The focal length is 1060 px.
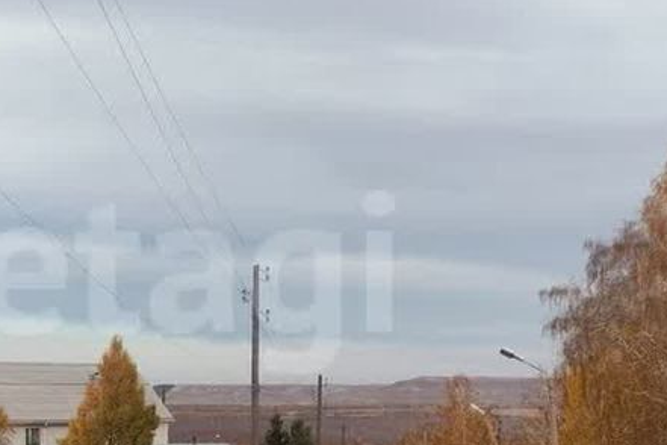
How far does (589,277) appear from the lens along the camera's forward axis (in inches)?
1499

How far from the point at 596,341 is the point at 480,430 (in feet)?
137

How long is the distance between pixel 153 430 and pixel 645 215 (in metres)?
28.1

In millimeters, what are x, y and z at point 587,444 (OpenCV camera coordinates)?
(8078, 7161, 35228)

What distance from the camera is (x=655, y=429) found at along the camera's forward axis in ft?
102

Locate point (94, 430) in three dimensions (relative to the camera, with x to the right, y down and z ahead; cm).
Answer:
(-1157, 1011, 5021)

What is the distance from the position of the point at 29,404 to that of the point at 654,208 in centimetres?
4204

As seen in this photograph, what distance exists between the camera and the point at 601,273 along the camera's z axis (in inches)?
1463

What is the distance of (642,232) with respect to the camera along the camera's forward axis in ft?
113

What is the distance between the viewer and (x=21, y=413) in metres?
61.6

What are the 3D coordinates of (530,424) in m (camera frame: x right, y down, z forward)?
(10.20, 10.65, 57.18)

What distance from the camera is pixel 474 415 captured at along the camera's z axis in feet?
252

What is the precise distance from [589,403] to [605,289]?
405 centimetres

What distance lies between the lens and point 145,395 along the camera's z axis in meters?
58.4

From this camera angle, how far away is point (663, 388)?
30.0m

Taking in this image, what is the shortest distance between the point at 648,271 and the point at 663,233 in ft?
3.81

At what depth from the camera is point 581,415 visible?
1426 inches
